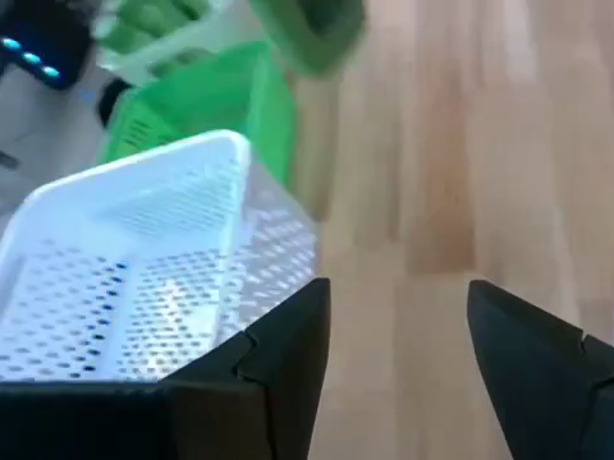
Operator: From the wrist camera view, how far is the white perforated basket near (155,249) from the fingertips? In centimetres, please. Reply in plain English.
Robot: Straight-line range from the fingertips to the white perforated basket near (155,249): 27.4 cm.
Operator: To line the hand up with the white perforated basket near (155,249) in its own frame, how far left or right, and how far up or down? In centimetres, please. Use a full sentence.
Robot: The sideways and vertical offset from the gripper's axis to the white perforated basket near (155,249) is 17.4 cm to the left and 6.7 cm down.
